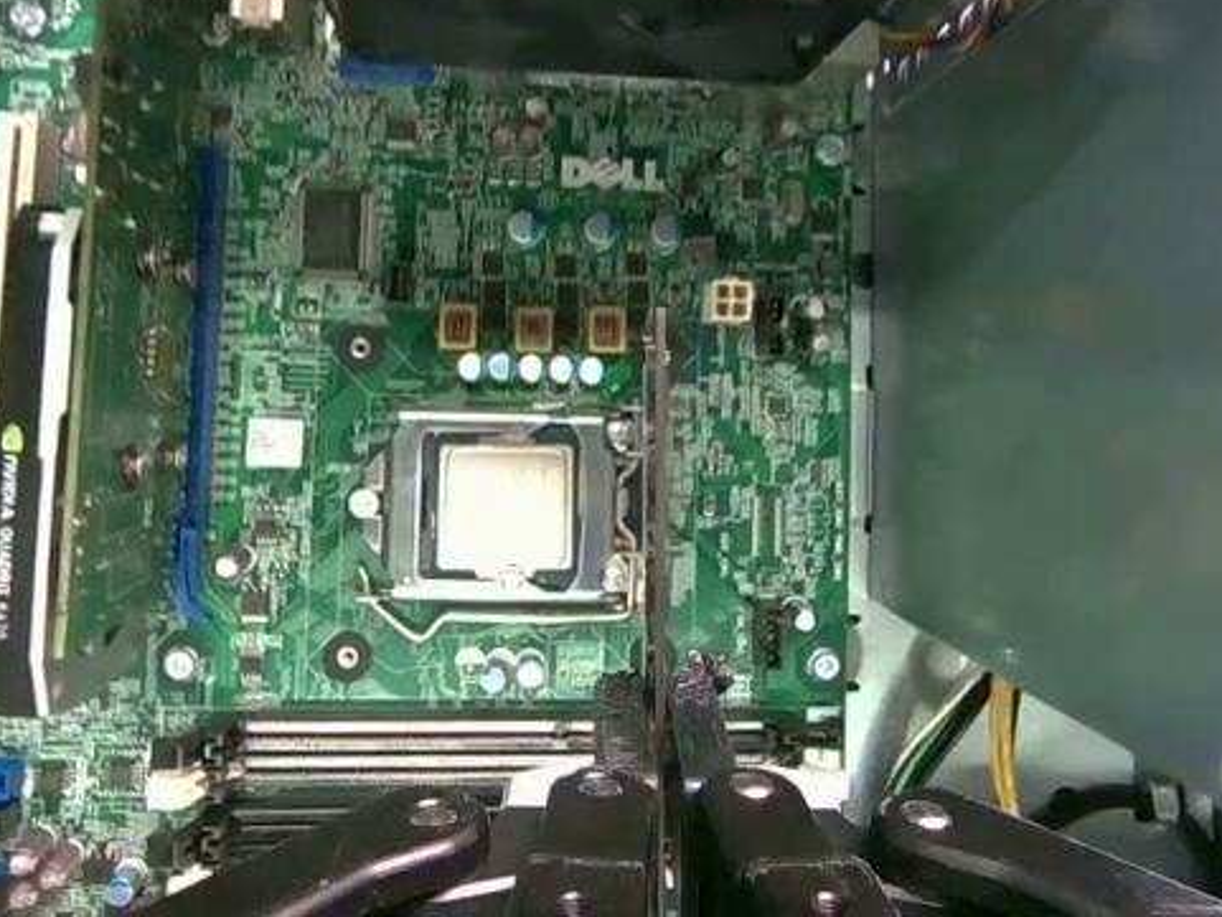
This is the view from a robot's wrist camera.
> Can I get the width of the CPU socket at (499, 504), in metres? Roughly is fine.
roughly 0.06 metres
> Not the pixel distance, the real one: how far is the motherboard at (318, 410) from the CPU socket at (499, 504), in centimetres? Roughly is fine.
roughly 5 centimetres
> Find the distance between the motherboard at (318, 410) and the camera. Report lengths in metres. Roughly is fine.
The depth is 0.25 metres.
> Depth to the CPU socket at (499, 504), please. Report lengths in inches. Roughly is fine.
Approximately 10 inches.
